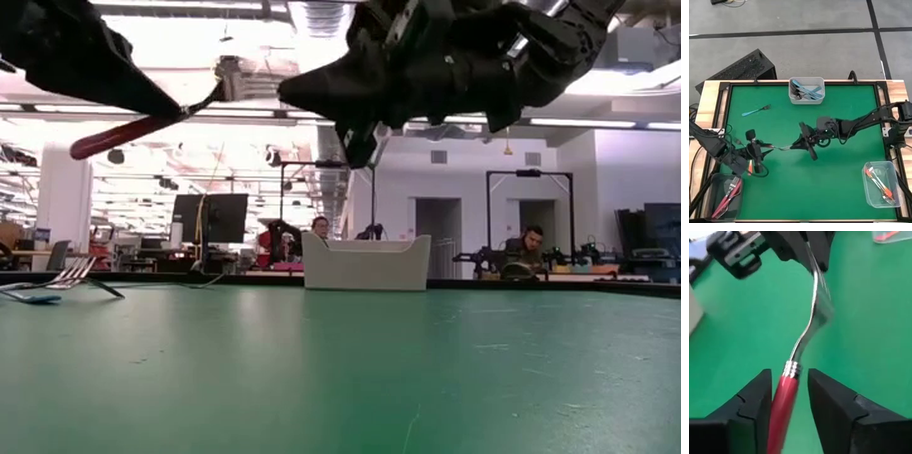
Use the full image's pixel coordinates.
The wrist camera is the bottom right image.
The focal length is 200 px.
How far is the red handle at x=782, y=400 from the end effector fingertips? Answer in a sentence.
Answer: The gap from the gripper tips to the red handle at x=782, y=400 is around 1.5 cm.
